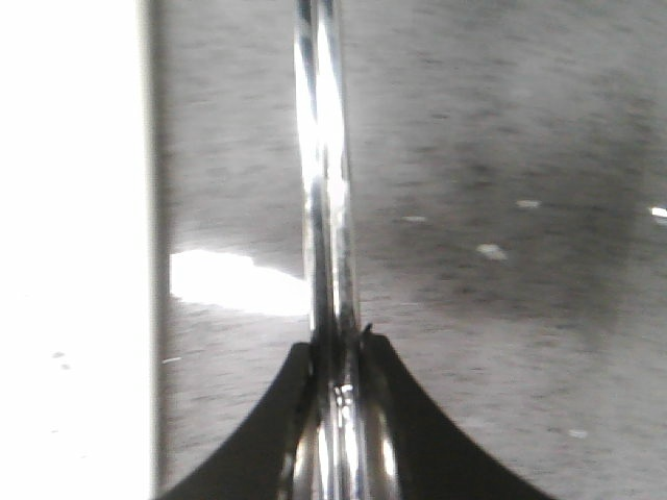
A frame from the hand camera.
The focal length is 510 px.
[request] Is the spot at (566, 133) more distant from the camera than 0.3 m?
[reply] No
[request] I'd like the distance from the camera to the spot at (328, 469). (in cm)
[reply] 10.0 cm
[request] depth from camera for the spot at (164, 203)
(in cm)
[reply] 19.8 cm
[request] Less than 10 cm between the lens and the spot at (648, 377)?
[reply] No
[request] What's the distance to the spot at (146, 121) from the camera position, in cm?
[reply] 19.1 cm
